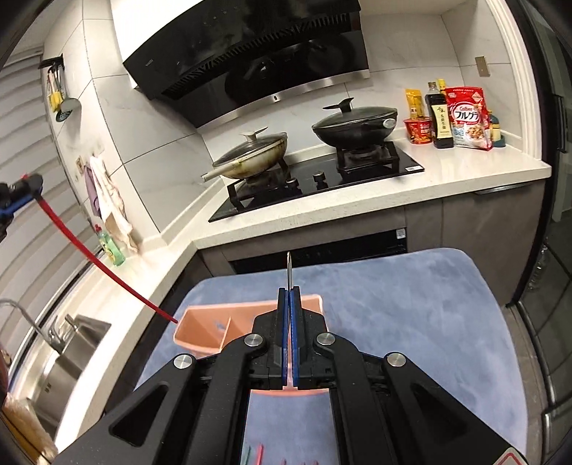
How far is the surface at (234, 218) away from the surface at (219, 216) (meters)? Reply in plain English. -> Approximately 0.088 m.
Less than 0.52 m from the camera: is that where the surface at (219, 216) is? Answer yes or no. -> No.
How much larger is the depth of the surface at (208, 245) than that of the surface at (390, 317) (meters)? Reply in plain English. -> Roughly 0.405 m.
